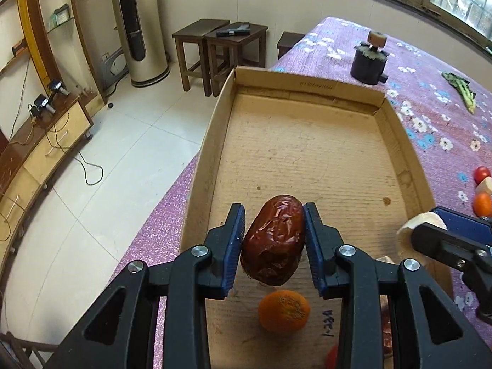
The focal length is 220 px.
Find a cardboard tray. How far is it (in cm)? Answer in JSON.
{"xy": [308, 90], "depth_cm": 26.3}
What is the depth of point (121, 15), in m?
1.073
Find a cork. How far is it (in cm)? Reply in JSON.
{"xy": [377, 39], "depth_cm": 30.4}
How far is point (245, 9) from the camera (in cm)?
126.6
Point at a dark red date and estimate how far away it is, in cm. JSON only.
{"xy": [273, 239], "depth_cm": 9.5}
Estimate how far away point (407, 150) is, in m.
0.212
